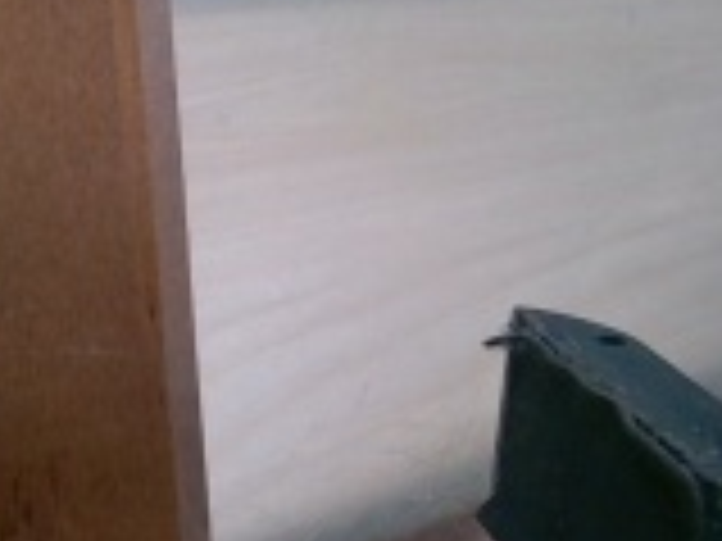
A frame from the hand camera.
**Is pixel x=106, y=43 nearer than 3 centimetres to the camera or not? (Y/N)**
N

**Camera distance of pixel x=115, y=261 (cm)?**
6.9

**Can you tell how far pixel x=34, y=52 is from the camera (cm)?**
6.5

